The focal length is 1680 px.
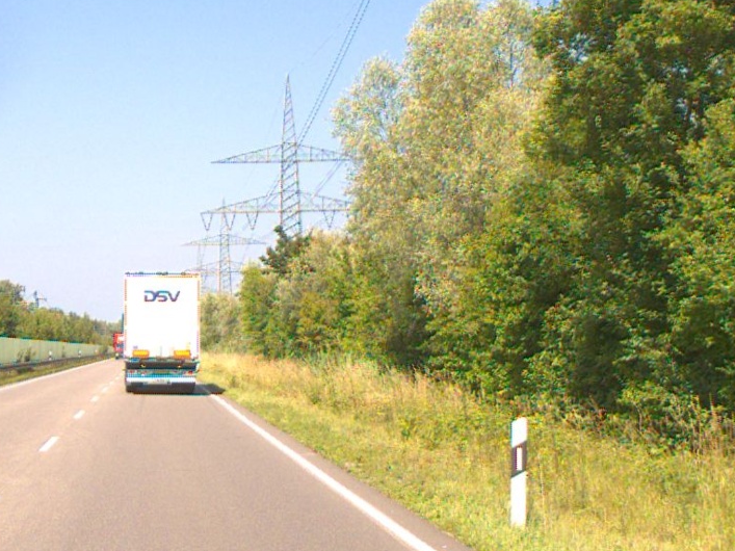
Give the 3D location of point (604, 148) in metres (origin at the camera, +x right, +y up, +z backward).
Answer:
(3.67, 1.87, -26.82)

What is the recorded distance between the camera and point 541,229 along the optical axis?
106 feet

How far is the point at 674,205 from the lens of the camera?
82.9ft

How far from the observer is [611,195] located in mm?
27074

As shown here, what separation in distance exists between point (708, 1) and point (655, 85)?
1.44 m

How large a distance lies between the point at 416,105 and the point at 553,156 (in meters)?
16.7

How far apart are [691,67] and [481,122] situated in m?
19.9

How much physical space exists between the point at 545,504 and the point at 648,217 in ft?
30.2

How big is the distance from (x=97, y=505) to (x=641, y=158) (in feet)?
39.7

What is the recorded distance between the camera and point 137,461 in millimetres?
23198

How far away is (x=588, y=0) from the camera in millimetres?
25773

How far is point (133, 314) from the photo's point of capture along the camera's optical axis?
5507 cm

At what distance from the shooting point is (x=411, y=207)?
4440 cm

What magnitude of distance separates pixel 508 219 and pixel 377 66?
11.0 metres

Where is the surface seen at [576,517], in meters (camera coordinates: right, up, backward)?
(1.97, -2.19, -16.18)

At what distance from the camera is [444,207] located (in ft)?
146

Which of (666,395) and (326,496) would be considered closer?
(326,496)

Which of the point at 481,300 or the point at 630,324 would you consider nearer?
the point at 630,324

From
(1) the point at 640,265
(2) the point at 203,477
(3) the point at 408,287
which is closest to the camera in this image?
(2) the point at 203,477

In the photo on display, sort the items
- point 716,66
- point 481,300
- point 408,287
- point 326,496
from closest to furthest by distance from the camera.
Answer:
point 326,496 < point 716,66 < point 481,300 < point 408,287

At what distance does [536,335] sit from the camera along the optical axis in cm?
3603

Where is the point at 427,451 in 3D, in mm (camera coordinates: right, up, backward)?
(900, -2521, -25290)
